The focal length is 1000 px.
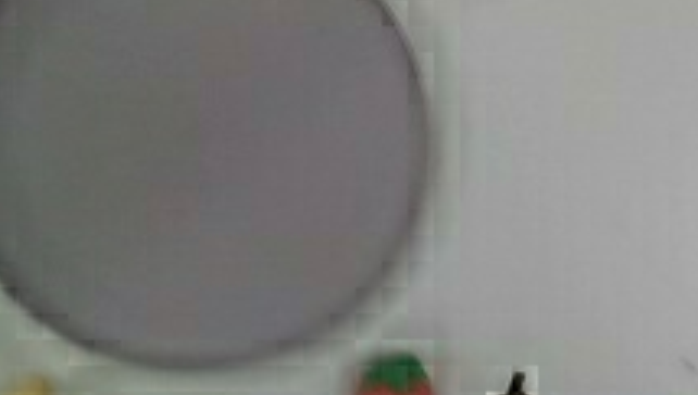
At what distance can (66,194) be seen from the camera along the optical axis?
0.541 metres

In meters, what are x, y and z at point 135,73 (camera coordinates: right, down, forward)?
(-0.108, -0.063, 0.539)

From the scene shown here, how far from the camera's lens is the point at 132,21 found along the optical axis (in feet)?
1.767

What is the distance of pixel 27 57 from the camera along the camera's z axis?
54.1 centimetres

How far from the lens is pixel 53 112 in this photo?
54.1 cm

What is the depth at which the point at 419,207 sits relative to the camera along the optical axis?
0.536 meters

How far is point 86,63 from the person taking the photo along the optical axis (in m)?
0.539

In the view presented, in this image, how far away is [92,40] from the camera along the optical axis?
21.23 inches

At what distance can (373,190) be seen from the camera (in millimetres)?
528

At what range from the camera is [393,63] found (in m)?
0.530

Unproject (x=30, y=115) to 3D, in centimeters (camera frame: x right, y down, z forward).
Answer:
(-15.9, -4.1, 54.2)
